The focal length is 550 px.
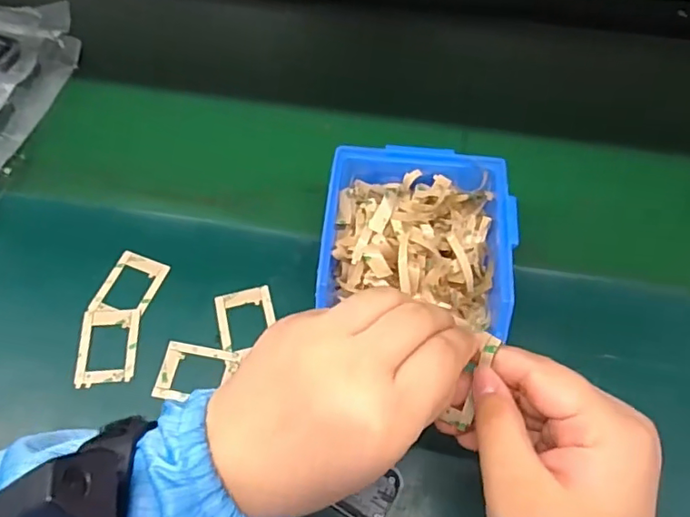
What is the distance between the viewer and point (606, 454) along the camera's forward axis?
0.222 meters

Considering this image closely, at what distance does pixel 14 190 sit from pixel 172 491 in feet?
1.114

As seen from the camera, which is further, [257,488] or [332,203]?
[332,203]

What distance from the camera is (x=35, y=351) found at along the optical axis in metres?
0.389

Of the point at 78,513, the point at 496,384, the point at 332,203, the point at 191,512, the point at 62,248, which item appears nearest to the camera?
the point at 78,513

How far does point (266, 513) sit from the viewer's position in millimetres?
232

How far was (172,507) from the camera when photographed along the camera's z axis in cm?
21.8

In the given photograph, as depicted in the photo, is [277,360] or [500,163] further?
[500,163]

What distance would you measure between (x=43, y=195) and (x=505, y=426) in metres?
0.404

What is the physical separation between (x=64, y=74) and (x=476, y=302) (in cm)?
44.0

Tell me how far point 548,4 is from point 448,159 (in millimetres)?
511

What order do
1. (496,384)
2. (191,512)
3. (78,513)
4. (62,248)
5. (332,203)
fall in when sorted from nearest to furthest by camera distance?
(78,513)
(191,512)
(496,384)
(332,203)
(62,248)

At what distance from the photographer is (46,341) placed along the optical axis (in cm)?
39.1

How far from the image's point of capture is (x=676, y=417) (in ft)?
1.225

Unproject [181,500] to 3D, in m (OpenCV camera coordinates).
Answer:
(-0.066, 0.097, 0.220)

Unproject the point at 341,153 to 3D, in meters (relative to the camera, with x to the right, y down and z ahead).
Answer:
(-0.002, -0.075, 0.391)

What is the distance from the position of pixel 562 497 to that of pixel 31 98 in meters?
0.522

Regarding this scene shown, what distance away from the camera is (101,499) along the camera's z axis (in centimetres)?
20.8

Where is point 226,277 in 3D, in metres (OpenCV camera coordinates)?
(-0.088, 0.014, 0.408)

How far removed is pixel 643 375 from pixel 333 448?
0.918 ft

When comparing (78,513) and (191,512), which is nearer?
(78,513)

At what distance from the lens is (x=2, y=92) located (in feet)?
1.517

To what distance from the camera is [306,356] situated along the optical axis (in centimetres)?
21.7
